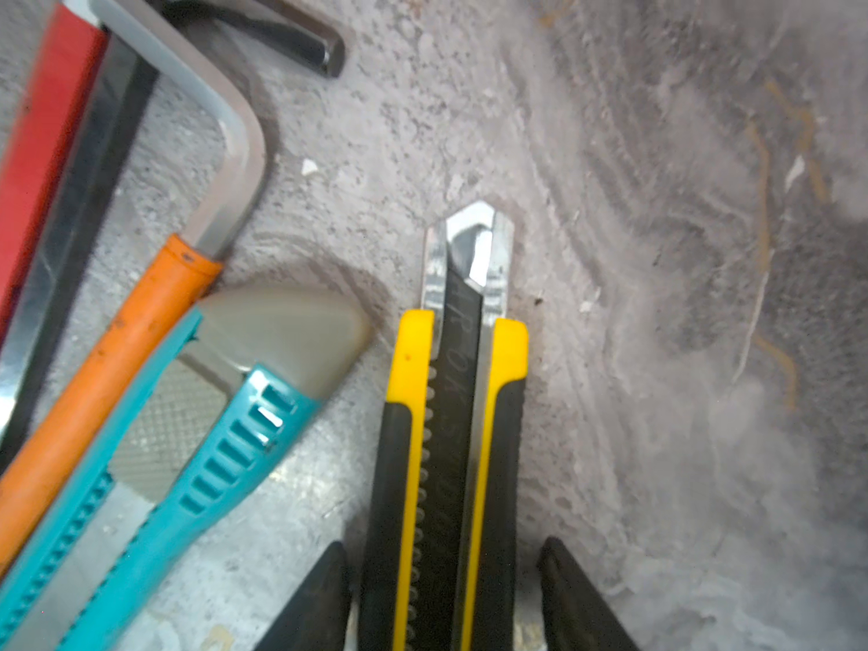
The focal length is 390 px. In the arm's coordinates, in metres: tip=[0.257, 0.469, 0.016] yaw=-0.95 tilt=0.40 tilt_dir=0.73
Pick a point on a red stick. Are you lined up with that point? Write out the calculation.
Red stick: at (2, 252)
Spot straight below the gripper: (436, 562)
Gap right in the image ≈ -0.095 m
Gap up in the image ≈ 0.069 m
Image right, in the arm's axes = (cos(yaw), sin(yaw)) = (cos(-0.95), sin(-0.95)) = (0.582, -0.813)
Image up, in the arm's axes = (-sin(yaw), cos(yaw)) = (0.813, 0.582)
Move = gap right × image right + gap up × image up = -0.095 × (0.582, -0.813) + 0.069 × (0.813, 0.582) = (0.001, 0.117) m
Goal = tip + move = (0.257, 0.469) + (0.001, 0.117) = (0.258, 0.586) m
Length of the move = √(0.001² + 0.117²) = 0.117 m
Lined up (within 0.02 m)? 0.117 ≥ 0.02, so no
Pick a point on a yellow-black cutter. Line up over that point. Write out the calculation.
Yellow-black cutter: at (454, 391)
Spot straight below the gripper: (436, 562)
Gap right in the image ≈ 0.005 m
Gap up in the image ≈ 0.040 m
Image right, in the arm's axes = (cos(yaw), sin(yaw)) = (cos(-0.95), sin(-0.95)) = (0.582, -0.813)
Image up, in the arm's axes = (-sin(yaw), cos(yaw)) = (0.813, 0.582)
Move = gap right × image right + gap up × image up = 0.005 × (0.582, -0.813) + 0.040 × (0.813, 0.582) = (0.035, 0.019) m
Goal = tip + move = (0.257, 0.469) + (0.035, 0.019) = (0.292, 0.488) m
Length of the move = √(0.035² + 0.019²) = 0.040 m
Lined up already (within 0.02 m)? 0.040 ≥ 0.02, so no
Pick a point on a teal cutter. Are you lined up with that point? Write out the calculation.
Teal cutter: at (200, 470)
Spot straight below the gripper: (436, 562)
Gap right in the image ≈ -0.049 m
Gap up in the image ≈ 0.026 m
Image right, in the arm's axes = (cos(yaw), sin(yaw)) = (cos(-0.95), sin(-0.95)) = (0.582, -0.813)
Image up, in the arm's axes = (-sin(yaw), cos(yaw)) = (0.813, 0.582)
Move = gap right × image right + gap up × image up = -0.049 × (0.582, -0.813) + 0.026 × (0.813, 0.582) = (-0.007, 0.055) m
Goal = tip + move = (0.257, 0.469) + (-0.007, 0.055) = (0.250, 0.524) m
Length of the move = √((-0.007)² + 0.055²) = 0.055 m
Lined up (within 0.02 m)? 0.055 ≥ 0.02, so no
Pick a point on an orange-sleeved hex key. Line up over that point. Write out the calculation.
Orange-sleeved hex key: at (92, 386)
Spot straight below the gripper: (436, 562)
Gap right in the image ≈ -0.073 m
Gap up in the image ≈ 0.042 m
Image right, in the arm's axes = (cos(yaw), sin(yaw)) = (cos(-0.95), sin(-0.95)) = (0.582, -0.813)
Image up, in the arm's axes = (-sin(yaw), cos(yaw)) = (0.813, 0.582)
Move = gap right × image right + gap up × image up = -0.073 × (0.582, -0.813) + 0.042 × (0.813, 0.582) = (-0.008, 0.084) m
Goal = tip + move = (0.257, 0.469) + (-0.008, 0.084) = (0.249, 0.553) m
Length of the move = √((-0.008)² + 0.084²) = 0.084 m
Lined up already (within 0.02 m)? 0.084 ≥ 0.02, so no
